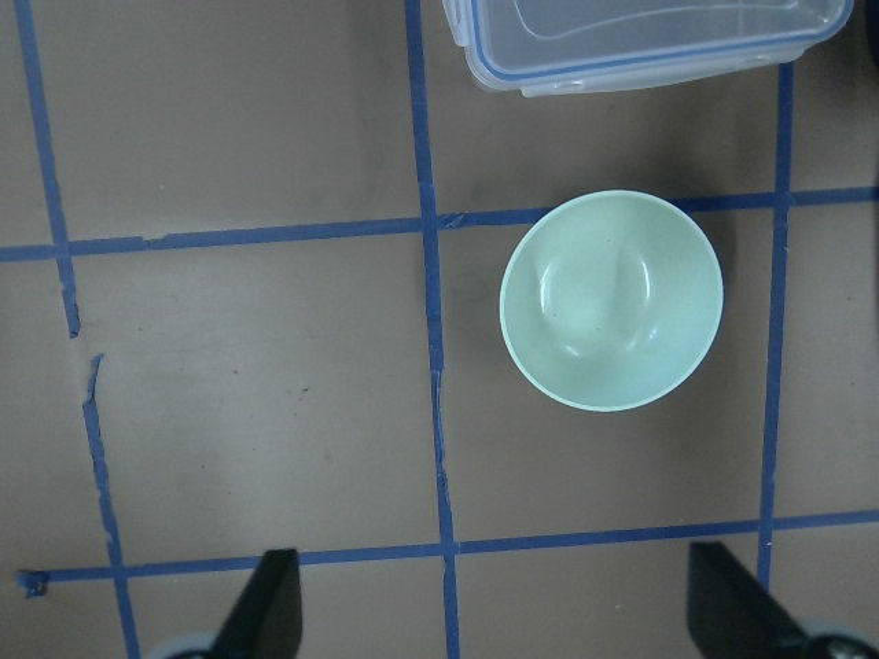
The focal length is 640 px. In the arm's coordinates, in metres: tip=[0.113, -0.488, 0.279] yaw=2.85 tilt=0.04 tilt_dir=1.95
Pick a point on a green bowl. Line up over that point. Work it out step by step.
Green bowl: pixel (611, 288)
Where the gripper would land: (450, 353)
Error right in the image ≈ 0.111 m
Error up in the image ≈ 0.044 m
Image right, in the arm's axes = (cos(yaw), sin(yaw)) = (cos(2.85), sin(2.85)) = (-0.958, 0.287)
Image up, in the arm's axes = (-sin(yaw), cos(yaw)) = (-0.287, -0.958)
Move = error right · image right + error up · image up = 0.111 · (-0.958, 0.287) + 0.044 · (-0.287, -0.958) = (-0.119, -0.010) m
Goal = tip + move = (0.113, -0.488) + (-0.119, -0.010) = (-0.006, -0.498) m
Length of the move = √((-0.119)² + (-0.010)²) = 0.119 m
Lined up before the move (within 0.02 m)? 0.119 ≥ 0.02, so no
